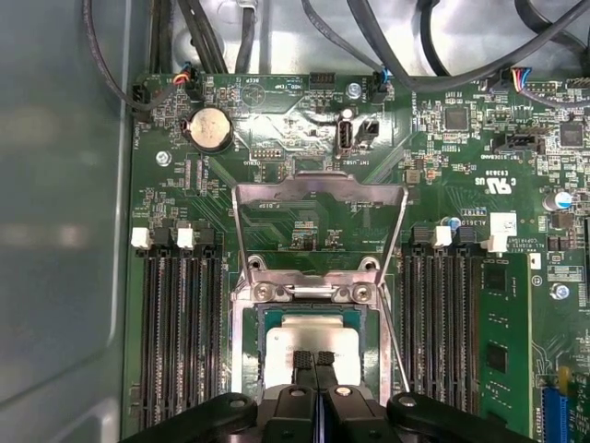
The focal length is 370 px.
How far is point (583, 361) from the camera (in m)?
0.174
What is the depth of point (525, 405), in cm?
14.2
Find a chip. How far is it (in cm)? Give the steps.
Position in the image: (570, 131)
Edge pixels: (572, 123), (572, 147)
Size in pixels = 147 − 123 = 24 px
True size ≈ 1.2 cm
Distance = focal length × true size / size in pixels = 370 × 1.2 / 24 = 18.5 cm
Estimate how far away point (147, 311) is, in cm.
17.4
